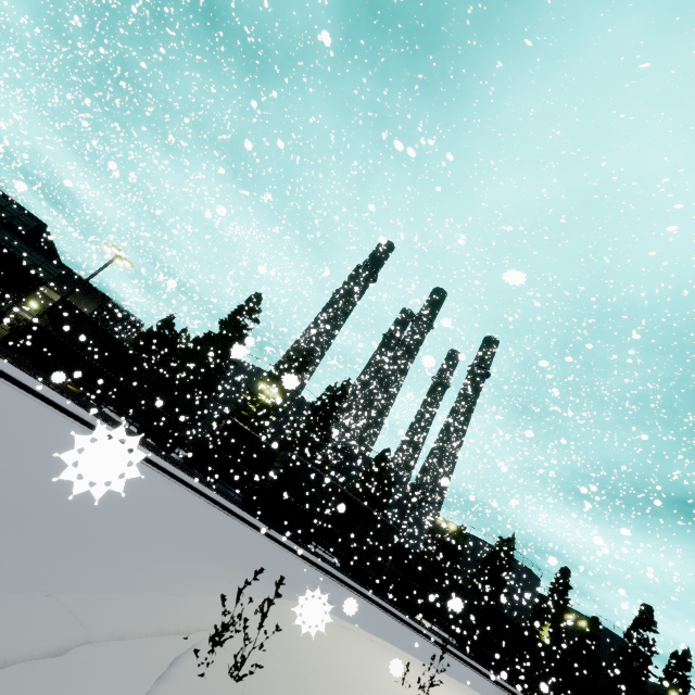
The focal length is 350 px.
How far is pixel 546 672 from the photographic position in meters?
30.5

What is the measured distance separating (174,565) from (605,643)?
7820 centimetres

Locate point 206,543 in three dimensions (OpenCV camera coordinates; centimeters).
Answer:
(-275, 383, 679)

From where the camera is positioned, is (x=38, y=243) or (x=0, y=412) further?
(x=38, y=243)

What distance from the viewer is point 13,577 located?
209 centimetres

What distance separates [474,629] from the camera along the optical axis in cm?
2869

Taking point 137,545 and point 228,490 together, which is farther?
point 228,490

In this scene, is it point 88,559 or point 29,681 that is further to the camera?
point 88,559

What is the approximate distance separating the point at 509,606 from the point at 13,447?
206 feet

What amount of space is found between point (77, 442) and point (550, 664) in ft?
147

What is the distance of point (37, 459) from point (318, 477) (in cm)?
2308

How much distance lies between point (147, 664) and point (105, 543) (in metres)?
2.49

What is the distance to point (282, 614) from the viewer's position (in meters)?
3.76

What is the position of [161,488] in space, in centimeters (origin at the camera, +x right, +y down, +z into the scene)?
(-554, 418, 1033)

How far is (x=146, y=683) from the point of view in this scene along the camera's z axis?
4.71 feet

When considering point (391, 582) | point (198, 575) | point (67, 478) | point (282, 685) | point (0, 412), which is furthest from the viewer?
point (391, 582)

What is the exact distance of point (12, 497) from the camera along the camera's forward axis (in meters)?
3.10

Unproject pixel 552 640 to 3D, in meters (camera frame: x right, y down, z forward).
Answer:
(31.42, 44.93, 53.34)

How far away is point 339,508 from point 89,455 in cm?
443

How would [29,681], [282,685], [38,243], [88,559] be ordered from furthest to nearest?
[38,243] > [88,559] > [282,685] > [29,681]

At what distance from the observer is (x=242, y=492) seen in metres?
27.6

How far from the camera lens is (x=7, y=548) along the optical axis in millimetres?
2311

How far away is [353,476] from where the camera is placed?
158 feet
